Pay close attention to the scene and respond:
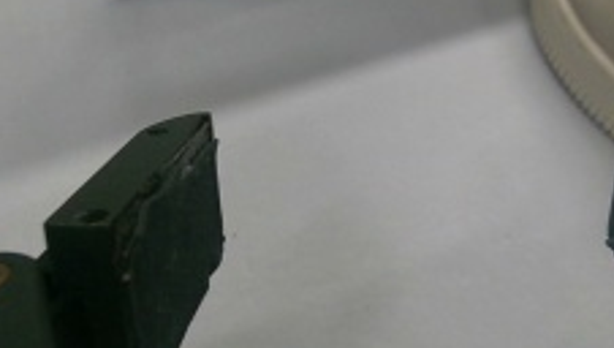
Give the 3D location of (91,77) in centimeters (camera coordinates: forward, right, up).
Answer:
(17.6, -6.1, 2.8)

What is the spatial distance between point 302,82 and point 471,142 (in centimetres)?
5.2

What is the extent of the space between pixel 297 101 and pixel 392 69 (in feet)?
0.104

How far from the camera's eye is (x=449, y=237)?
149mm

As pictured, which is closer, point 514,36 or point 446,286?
point 446,286

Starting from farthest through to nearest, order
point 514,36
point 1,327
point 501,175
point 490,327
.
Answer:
1. point 514,36
2. point 501,175
3. point 490,327
4. point 1,327

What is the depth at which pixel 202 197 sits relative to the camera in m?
0.095

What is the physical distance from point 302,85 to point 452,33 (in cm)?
5.3

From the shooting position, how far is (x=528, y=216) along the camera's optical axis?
15.2cm

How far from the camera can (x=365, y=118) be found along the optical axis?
0.553 ft

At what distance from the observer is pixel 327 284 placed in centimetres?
14.3

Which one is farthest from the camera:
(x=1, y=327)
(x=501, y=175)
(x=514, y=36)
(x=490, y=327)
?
(x=514, y=36)

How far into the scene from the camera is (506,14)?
0.625 ft

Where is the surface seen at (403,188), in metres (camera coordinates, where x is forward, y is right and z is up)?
(0.156, 0.026, -0.004)

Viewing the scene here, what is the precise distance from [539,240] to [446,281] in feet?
0.092

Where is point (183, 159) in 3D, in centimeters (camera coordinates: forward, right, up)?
(9.1, -1.8, 0.2)

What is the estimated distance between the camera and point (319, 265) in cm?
14.6

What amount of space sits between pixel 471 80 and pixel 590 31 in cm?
3.7

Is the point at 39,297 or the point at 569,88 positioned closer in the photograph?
the point at 39,297

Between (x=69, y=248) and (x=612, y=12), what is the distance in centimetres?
14.8

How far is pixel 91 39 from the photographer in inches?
7.24

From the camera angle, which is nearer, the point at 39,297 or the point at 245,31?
the point at 39,297

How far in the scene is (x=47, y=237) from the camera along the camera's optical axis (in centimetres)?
7.5
